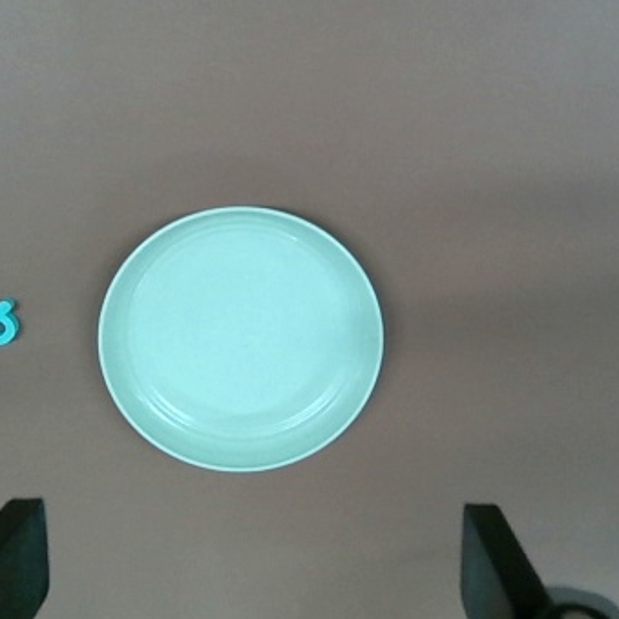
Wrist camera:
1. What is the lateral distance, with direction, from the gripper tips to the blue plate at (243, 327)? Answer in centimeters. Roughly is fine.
3 centimeters to the left.
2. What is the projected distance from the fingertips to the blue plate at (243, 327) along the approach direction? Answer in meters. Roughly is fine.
About 0.35 meters.
